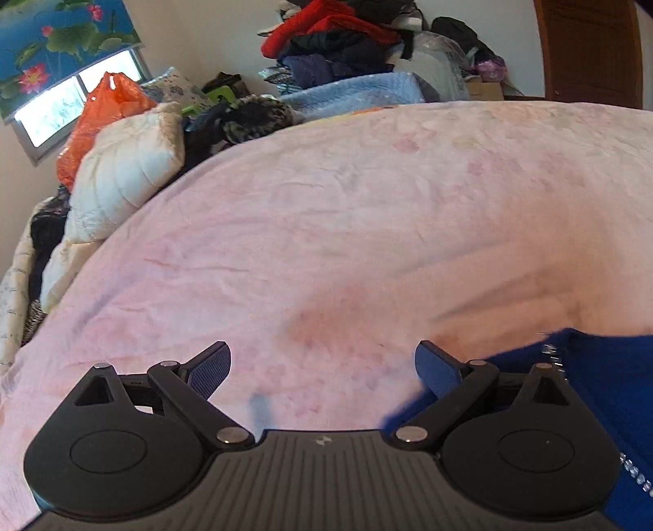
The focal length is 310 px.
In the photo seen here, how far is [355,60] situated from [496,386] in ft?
4.856

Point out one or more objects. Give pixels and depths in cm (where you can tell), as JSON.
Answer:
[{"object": "blue garment", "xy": [604, 392]}, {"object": "white quilt", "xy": [123, 172], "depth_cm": 44.9}]

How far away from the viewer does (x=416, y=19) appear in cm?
116.9

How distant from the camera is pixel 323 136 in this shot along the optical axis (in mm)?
409

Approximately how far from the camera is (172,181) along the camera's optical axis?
49.0 centimetres

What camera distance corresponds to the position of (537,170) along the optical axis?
222mm

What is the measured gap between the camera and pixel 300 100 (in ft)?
2.216

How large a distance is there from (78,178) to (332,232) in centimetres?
60.7

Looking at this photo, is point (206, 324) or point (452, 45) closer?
point (206, 324)

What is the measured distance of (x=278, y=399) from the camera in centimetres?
15.8

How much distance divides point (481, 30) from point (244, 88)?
1855 mm

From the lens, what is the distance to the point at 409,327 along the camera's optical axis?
16.5 cm

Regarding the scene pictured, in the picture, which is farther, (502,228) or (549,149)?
(549,149)

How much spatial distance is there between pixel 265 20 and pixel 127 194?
2.087 meters

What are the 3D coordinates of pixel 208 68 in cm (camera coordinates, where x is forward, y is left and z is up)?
(210.5, 99.5, 176.4)

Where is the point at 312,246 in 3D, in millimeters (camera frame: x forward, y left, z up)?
(240, 8, 18)

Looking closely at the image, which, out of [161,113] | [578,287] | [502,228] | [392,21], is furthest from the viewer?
[392,21]

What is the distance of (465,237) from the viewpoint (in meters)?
0.197
